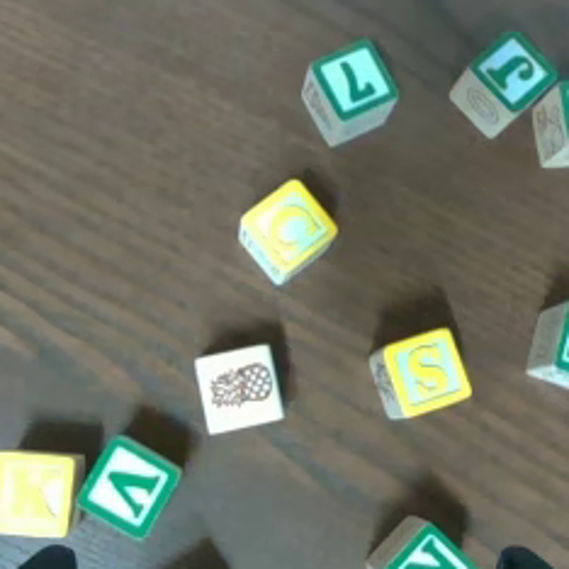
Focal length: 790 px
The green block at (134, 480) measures 3.0 cm across.
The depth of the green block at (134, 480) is 30.3 cm.
